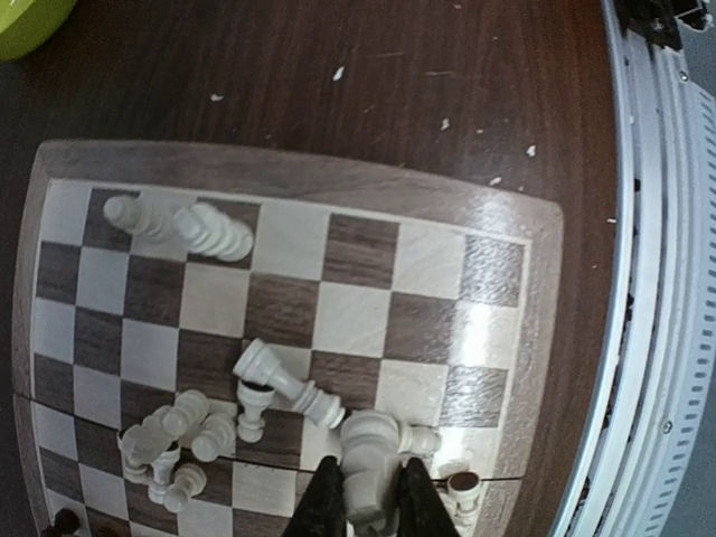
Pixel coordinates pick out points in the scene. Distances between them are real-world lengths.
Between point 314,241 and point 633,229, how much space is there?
204 millimetres

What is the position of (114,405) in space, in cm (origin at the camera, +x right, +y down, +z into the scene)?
(-12.5, 6.2, 15.0)

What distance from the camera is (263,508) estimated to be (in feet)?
0.512

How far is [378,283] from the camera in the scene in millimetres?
162

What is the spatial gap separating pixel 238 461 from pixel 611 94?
12.40 inches

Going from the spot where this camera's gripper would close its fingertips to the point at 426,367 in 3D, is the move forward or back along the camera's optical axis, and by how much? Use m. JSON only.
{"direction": "forward", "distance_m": 0.070}

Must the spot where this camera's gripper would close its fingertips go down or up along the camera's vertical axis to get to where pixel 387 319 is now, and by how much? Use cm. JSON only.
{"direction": "up", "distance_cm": 3.6}

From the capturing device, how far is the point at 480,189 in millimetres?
166

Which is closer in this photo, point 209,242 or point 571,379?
point 209,242

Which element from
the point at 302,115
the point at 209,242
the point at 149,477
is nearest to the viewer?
the point at 209,242

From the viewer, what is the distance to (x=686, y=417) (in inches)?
8.03

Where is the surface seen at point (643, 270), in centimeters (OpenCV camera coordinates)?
(18.0, -0.6, 20.1)

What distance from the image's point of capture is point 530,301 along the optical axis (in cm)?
16.8

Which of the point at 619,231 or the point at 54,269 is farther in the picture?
the point at 619,231

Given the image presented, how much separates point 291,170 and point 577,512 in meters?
0.281

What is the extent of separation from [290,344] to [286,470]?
0.061 meters

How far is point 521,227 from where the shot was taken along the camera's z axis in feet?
0.551

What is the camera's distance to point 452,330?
16.4cm

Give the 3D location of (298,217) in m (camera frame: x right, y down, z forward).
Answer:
(-0.030, -0.027, 0.159)

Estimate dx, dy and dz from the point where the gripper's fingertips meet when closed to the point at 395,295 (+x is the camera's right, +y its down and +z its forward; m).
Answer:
(0.011, -0.046, 0.069)

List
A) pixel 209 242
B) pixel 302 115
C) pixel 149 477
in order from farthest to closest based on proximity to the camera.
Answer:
pixel 302 115, pixel 149 477, pixel 209 242

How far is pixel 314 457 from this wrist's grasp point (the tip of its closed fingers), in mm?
75

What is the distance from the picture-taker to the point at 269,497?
0.156 metres

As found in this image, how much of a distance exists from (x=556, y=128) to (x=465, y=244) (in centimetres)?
10.8

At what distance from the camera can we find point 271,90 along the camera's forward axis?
7.16 inches

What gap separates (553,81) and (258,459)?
0.271m

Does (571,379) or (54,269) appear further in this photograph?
(571,379)
